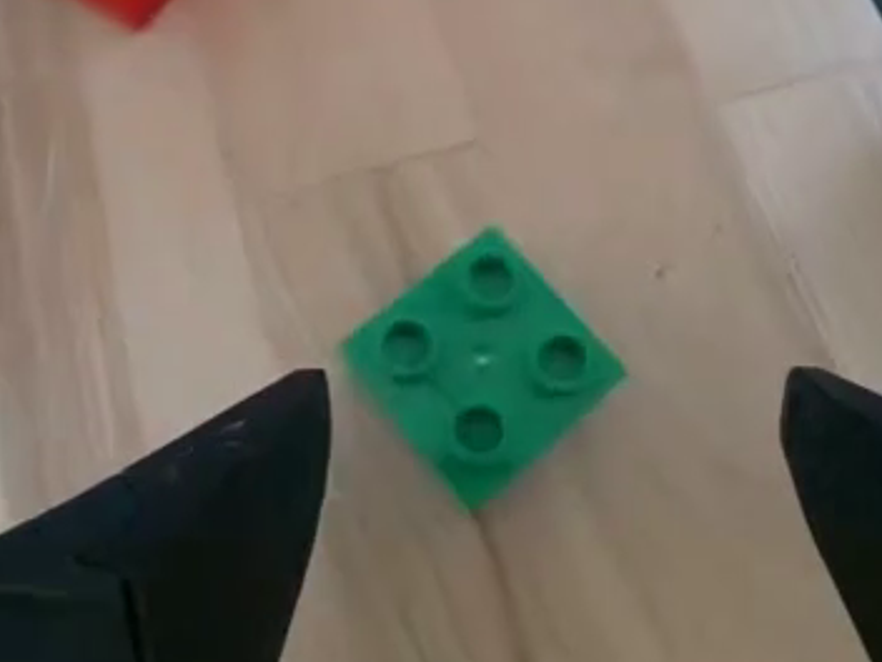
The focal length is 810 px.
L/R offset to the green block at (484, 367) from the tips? Left: 9 mm.
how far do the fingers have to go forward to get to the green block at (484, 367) 16 mm.
